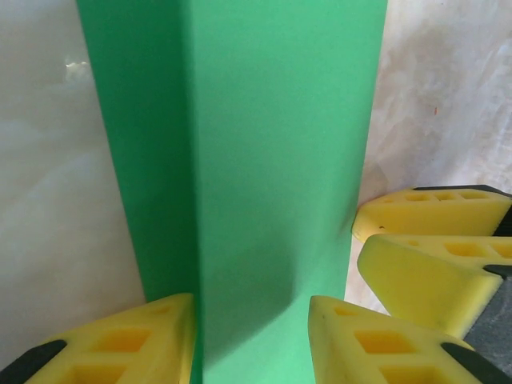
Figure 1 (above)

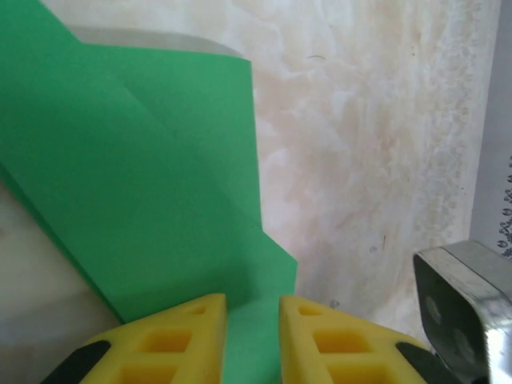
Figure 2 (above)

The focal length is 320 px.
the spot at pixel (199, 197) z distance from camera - 89 mm
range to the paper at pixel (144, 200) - 77 mm
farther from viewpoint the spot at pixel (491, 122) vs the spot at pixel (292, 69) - the spot at pixel (491, 122)
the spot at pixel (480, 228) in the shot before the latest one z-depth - 126 mm
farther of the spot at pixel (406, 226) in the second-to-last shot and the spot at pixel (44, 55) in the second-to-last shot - the spot at pixel (406, 226) in the second-to-last shot
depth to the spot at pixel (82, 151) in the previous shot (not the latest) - 66 mm
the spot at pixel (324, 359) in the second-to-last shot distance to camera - 76 mm
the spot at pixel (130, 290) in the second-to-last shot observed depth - 84 mm
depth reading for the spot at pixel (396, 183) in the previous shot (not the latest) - 160 mm
